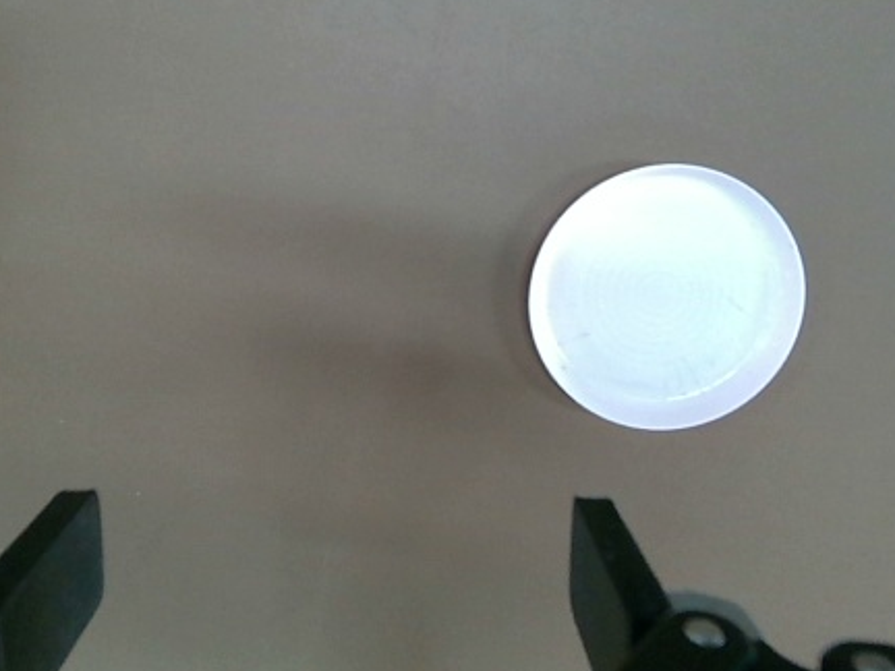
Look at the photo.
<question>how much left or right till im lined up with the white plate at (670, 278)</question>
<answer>right: 203 millimeters</answer>
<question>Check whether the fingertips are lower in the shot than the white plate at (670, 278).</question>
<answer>yes</answer>
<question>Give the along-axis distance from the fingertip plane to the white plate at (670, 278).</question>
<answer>388 millimeters</answer>
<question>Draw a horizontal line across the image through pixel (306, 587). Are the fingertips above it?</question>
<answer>yes</answer>
